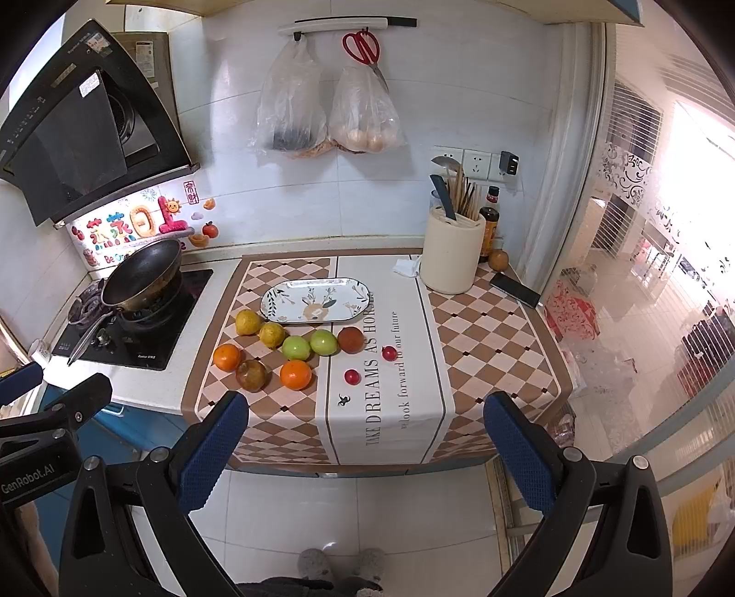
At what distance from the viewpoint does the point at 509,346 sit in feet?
2.04

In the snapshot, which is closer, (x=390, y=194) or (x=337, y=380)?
(x=337, y=380)

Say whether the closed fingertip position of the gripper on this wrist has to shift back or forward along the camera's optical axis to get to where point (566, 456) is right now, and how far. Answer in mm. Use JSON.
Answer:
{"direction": "back", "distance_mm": 66}

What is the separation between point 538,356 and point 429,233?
16.24 inches

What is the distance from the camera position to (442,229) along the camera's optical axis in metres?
0.64

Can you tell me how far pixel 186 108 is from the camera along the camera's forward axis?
0.52 metres

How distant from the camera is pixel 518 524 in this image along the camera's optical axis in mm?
833

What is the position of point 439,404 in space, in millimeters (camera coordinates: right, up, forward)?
(144, -181, 525)

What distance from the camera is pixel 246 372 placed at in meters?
0.52

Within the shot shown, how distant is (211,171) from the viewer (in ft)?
2.23

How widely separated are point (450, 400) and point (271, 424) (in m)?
0.36

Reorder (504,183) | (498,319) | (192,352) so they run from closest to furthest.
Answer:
(192,352)
(498,319)
(504,183)

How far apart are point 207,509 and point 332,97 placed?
1637 mm

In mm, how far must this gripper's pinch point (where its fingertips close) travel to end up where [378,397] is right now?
432

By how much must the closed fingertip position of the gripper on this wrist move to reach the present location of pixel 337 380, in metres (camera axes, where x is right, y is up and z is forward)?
(-0.060, -0.105, 0.439)

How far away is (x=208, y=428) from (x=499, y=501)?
139.3cm

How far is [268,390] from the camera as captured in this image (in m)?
0.55

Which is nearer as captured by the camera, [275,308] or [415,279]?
[275,308]

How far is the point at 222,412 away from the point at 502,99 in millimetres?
897

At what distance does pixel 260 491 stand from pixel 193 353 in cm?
81.8

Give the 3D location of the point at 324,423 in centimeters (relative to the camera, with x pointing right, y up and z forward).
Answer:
(-8.1, -21.4, 51.5)

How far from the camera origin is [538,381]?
1.785ft

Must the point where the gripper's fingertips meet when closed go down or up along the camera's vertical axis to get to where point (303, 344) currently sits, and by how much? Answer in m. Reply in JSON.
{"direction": "down", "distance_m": 0.031}

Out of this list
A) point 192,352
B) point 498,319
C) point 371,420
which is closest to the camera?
point 371,420

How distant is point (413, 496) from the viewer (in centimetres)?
103.5

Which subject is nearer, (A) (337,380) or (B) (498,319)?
(A) (337,380)

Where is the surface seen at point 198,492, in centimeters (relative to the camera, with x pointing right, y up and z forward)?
(-5.3, -5.8, 6.5)
